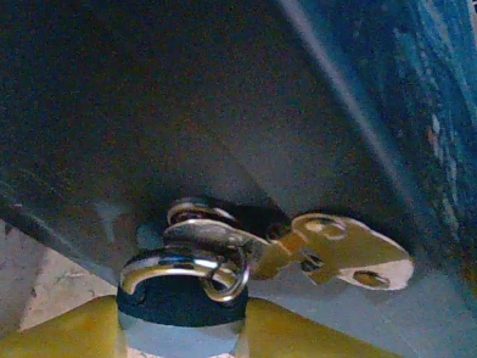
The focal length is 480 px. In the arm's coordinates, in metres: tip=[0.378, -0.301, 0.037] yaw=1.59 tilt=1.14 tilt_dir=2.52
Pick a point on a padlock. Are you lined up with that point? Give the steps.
Padlock: pixel (181, 290)
Where the gripper would land if lowered straight down: (181, 326)
Gap right in the picture ≈ -0.009 m
Gap up in the picture ≈ 0.006 m
Picture right, in the arm's axes = (cos(yaw), sin(yaw)) = (cos(1.59), sin(1.59)) = (-0.019, 1.000)
Picture up, in the arm's axes = (-sin(yaw), cos(yaw)) = (-1.000, -0.019)
Move = gap right * picture right + gap up * picture up = -0.009 * (-0.019, 1.000) + 0.006 * (-1.000, -0.019) = (-0.006, -0.009) m
New position = tip + move = (0.378, -0.301) + (-0.006, -0.009) = (0.372, -0.310) m
Length of the move = sqrt((-0.006)^2 + (-0.009)^2) = 0.011 m
Lined up (within 0.02 m)? 0.011 < 0.02, so yes
